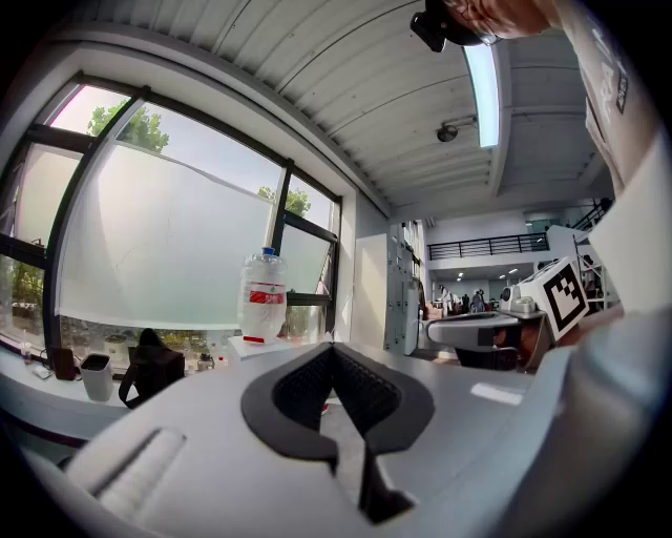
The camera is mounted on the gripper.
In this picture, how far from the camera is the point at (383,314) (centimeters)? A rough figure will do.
155 centimeters
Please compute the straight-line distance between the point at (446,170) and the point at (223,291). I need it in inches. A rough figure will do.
119 inches
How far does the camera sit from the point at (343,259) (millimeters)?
2020 millimeters
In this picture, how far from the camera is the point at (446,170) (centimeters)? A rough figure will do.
178 centimeters
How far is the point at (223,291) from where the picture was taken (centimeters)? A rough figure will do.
111 centimeters
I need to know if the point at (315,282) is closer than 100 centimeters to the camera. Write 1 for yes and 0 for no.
0
